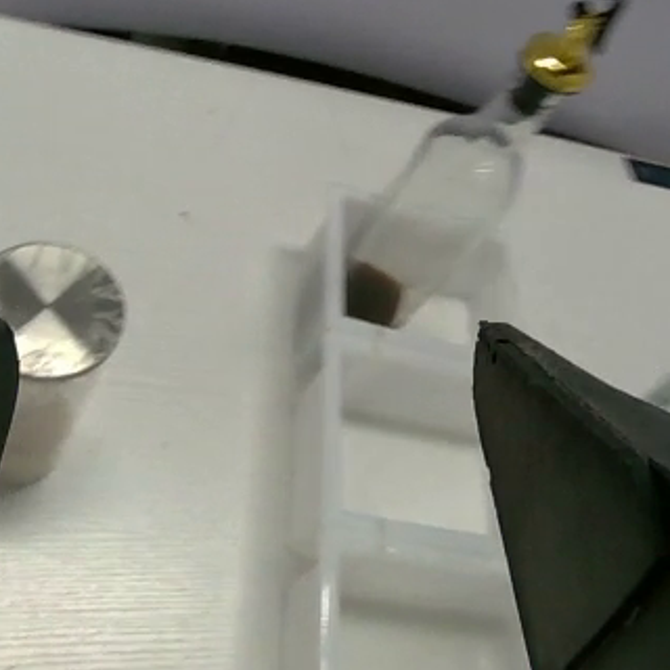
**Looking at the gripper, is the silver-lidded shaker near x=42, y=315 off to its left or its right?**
Left.

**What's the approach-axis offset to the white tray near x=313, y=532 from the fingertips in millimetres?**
About 81 mm.

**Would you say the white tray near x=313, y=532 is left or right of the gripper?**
Right.

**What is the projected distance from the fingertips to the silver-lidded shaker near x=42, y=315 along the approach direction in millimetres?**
About 121 mm.

